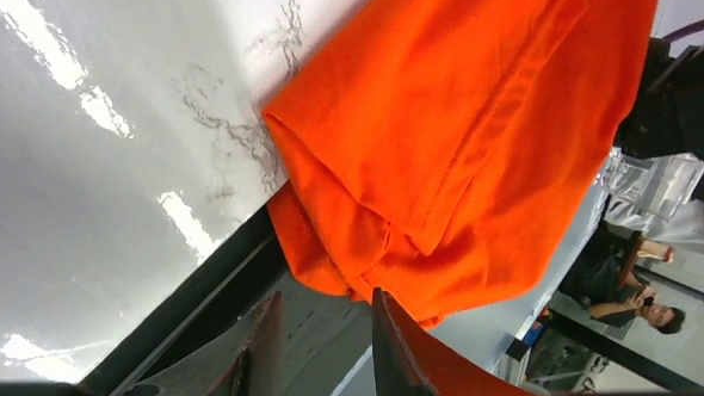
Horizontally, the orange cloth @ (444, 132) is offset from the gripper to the right.
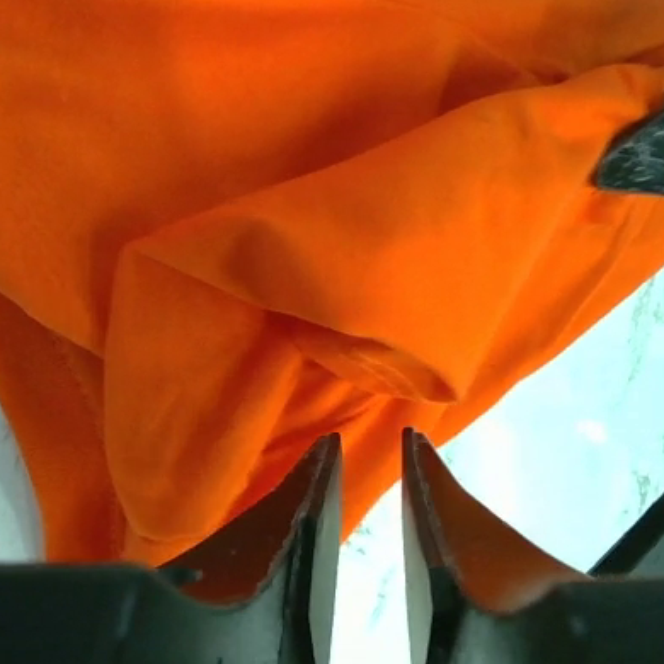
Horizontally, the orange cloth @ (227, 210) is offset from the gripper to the left.
